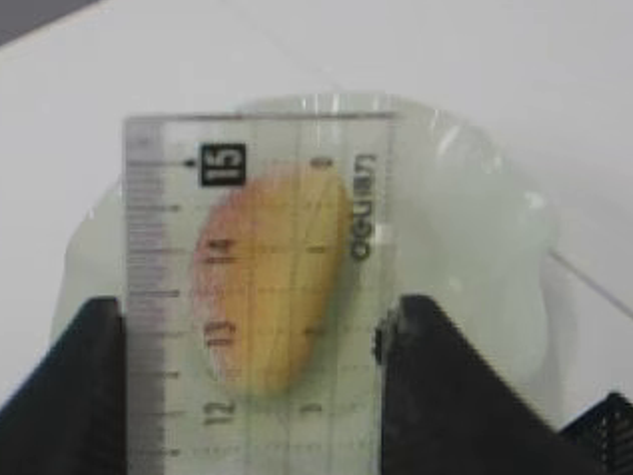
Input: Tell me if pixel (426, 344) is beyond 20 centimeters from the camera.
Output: No.
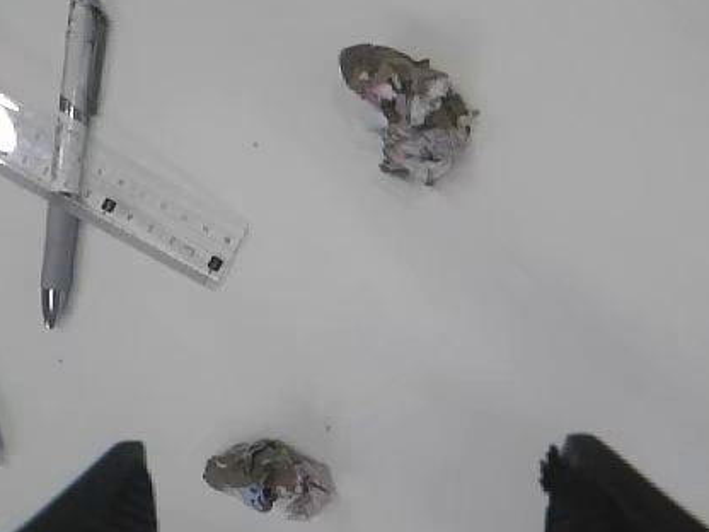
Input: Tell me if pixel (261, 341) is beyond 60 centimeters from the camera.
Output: No.
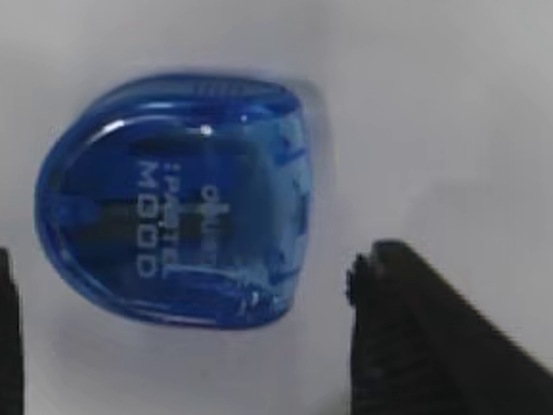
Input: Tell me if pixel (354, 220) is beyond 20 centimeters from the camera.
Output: No.
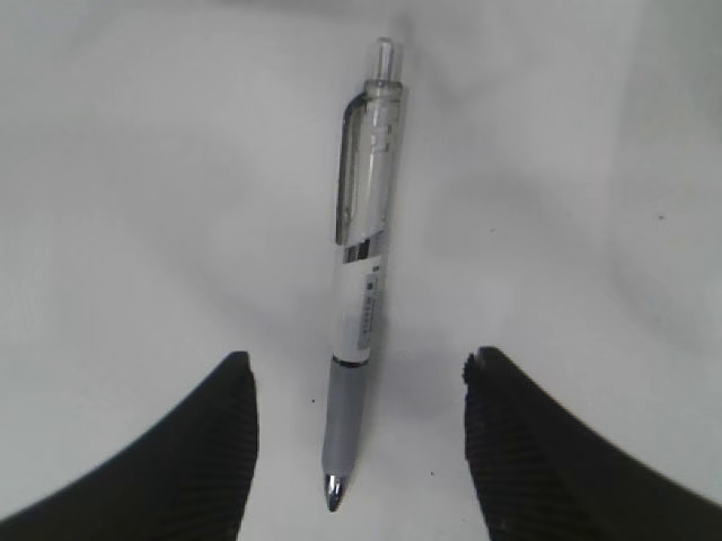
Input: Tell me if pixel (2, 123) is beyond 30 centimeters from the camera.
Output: No.
